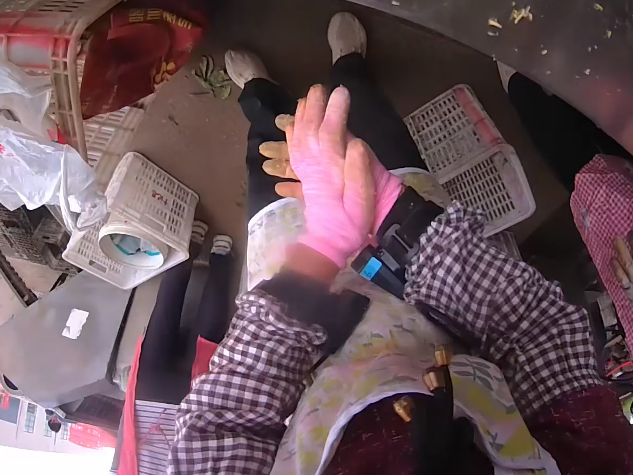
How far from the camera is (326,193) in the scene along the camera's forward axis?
1.016 ft

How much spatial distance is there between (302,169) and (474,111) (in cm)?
68.1

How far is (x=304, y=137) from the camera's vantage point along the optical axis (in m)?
0.320

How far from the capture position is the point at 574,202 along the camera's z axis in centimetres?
49.4

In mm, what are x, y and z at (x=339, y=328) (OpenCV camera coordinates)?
(24, 94, 334)

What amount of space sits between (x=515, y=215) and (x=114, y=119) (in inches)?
44.89

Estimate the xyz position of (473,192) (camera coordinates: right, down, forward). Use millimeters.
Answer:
(544, -150, 1052)

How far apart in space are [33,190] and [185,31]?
0.442m

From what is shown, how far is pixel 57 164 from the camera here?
1.213ft

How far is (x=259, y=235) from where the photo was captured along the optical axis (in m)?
0.552

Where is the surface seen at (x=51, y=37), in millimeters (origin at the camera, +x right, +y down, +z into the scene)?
(-304, -231, 239)

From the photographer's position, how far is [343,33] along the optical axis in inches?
28.22

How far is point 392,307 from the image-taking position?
13.55 inches

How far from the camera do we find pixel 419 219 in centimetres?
30.4

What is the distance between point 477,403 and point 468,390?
13mm

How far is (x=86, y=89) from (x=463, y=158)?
92.6 cm

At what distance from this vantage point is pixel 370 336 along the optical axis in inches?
12.64
